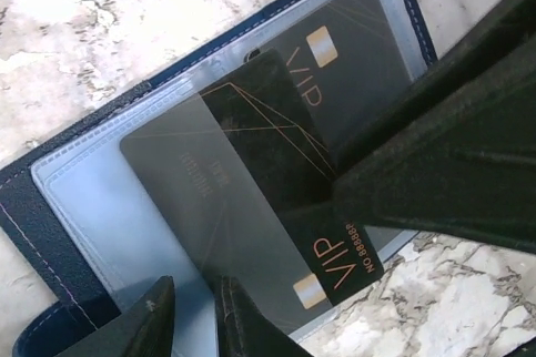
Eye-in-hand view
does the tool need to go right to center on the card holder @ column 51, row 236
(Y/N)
N
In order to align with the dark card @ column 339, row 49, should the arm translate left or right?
right
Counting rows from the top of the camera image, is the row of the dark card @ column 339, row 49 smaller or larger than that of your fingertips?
smaller
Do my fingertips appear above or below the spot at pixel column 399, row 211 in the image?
below
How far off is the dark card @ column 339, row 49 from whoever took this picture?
16.1 cm
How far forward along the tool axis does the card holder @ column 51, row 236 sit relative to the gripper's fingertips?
0.6 cm
